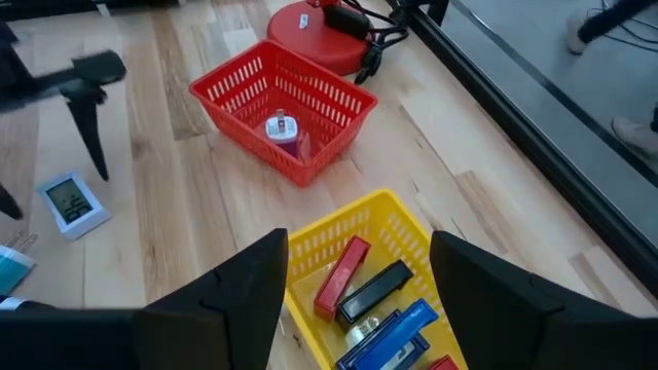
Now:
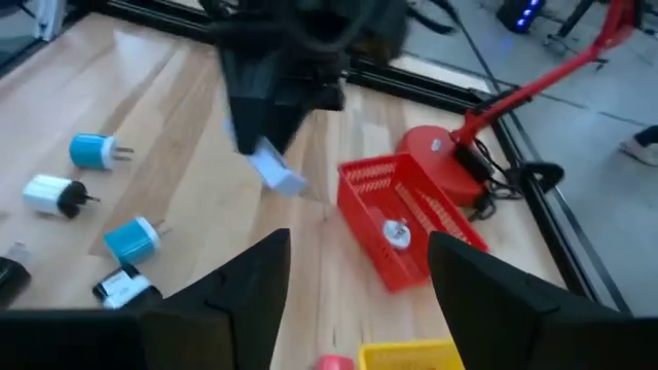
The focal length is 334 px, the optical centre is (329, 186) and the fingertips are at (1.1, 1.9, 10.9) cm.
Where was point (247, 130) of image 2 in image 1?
out of view
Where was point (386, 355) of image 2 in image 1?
[309, 240]
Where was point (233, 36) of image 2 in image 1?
out of view
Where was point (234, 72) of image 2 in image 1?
out of view
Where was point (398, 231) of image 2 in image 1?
[281, 124]
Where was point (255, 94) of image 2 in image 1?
out of view
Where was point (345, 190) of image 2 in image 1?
[214, 111]
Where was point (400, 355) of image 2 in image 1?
[322, 234]
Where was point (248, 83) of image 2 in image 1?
out of view
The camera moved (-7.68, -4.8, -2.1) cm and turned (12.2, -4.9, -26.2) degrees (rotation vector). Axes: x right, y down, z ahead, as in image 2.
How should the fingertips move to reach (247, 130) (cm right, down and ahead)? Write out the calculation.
In image 1: out of view, so can't triangulate
Depth ≈ 21.1 cm
Right of the camera = (x - centre x) × depth / focal length = (247 - 329) × 21.1 / 334 = -5.2 cm
Down from the camera = (y - centre y) × depth / focal length = (130 - 186) × 21.1 / 334 = -3.5 cm
Offset = (right, down, depth) - fingertips = (-5.2, -3.5, 21.1) - (1.1, 1.9, 10.9) = (-6.3, -5.4, 10.2) cm
Between the fingers? no
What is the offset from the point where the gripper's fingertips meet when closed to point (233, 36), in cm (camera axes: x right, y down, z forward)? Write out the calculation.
In image 1: out of view, so can't triangulate
Depth ≈ 19.9 cm
Right of the camera = (x - centre x) × depth / focal length = (233 - 329) × 19.9 / 334 = -5.7 cm
Down from the camera = (y - centre y) × depth / focal length = (36 - 186) × 19.9 / 334 = -8.9 cm
Offset = (right, down, depth) - fingertips = (-5.7, -8.9, 19.9) - (1.1, 1.9, 10.9) = (-6.8, -10.8, 9.0) cm
Between the fingers? no
